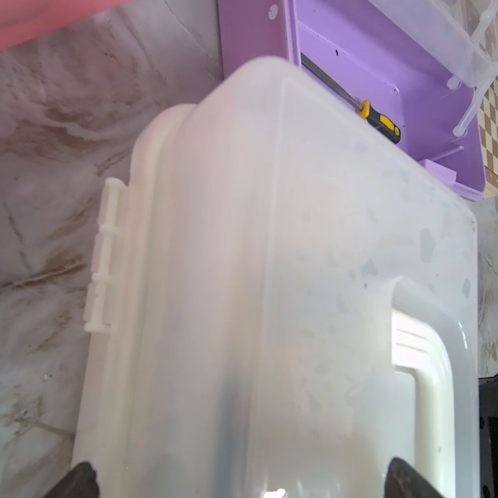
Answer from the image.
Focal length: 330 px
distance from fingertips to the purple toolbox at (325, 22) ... 34.2 cm
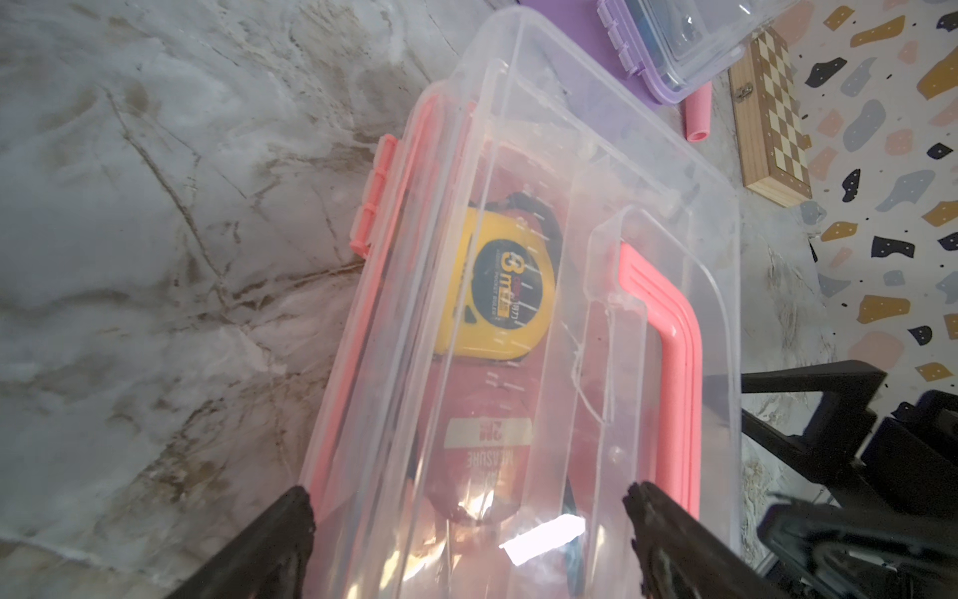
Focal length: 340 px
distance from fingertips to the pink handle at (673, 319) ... 9.4 cm
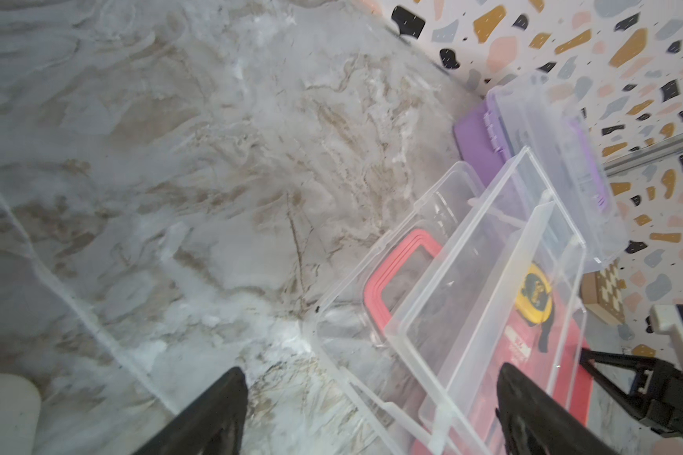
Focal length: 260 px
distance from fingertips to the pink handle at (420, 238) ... 24.6 cm
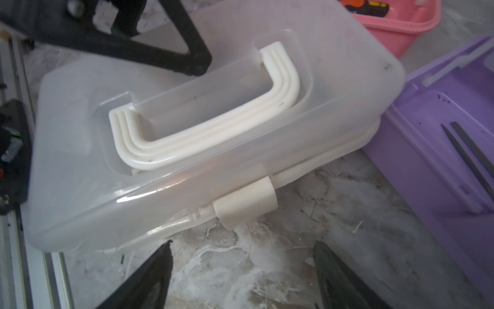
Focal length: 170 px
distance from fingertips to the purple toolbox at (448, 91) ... 33.3 cm
